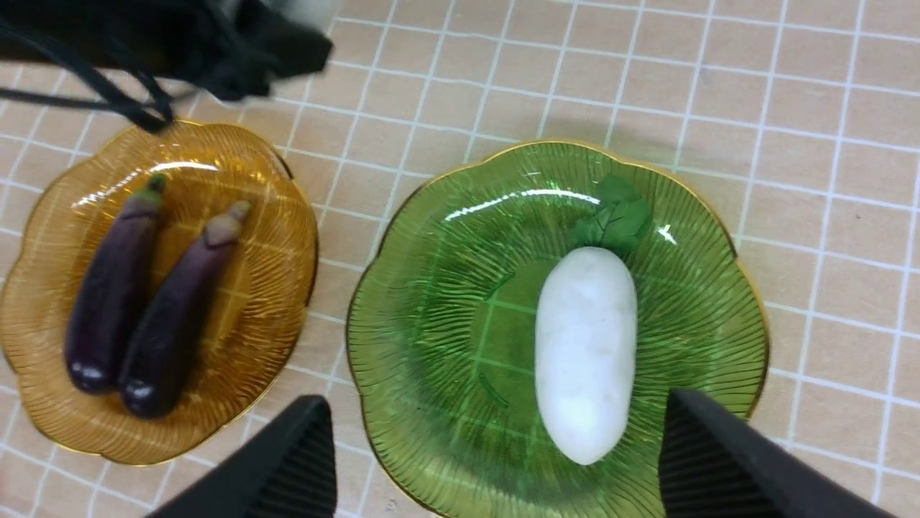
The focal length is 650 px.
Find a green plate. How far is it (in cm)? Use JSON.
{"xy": [474, 247], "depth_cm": 44.9}
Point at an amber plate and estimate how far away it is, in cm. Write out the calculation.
Position in the image: (221, 164)
Endpoints: (94, 453), (223, 125)
Apparent span = sqrt((223 - 94)^2 + (453 - 125)^2) = 352 px
Physical span ≈ 24.7 cm
Distance = focal length * physical span / apparent span = 650 * 24.7 / 352 = 45.6 cm
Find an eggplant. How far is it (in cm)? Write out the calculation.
Position in the image: (170, 328)
Endpoints: (138, 417), (210, 218)
Apparent span = sqrt((210 - 138)^2 + (417 - 218)^2) = 212 px
Physical span ≈ 14.7 cm
Distance = focal length * physical span / apparent span = 650 * 14.7 / 212 = 45.1 cm
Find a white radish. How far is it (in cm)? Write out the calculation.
Position in the image: (586, 306)
Endpoints: (581, 464), (589, 247)
Apparent span = sqrt((589 - 581)^2 + (464 - 247)^2) = 217 px
Physical span ≈ 12.9 cm
Distance = focal length * physical span / apparent span = 650 * 12.9 / 217 = 38.6 cm
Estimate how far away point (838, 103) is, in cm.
43.4
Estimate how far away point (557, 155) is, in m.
0.42
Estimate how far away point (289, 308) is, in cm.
47.0
